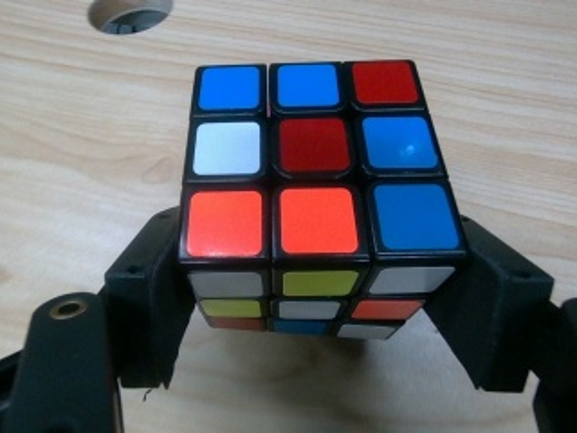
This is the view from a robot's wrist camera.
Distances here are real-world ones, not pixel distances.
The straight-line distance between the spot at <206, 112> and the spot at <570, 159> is 162 millimetres.
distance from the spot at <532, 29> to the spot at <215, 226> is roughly 226 millimetres
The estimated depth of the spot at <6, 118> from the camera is 180 millimetres.
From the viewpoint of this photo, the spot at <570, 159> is 170 millimetres away.
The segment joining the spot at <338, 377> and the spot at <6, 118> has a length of 188 millimetres.
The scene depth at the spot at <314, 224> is 69 millimetres.
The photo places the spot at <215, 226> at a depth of 69 millimetres.
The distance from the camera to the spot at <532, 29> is 213 millimetres.
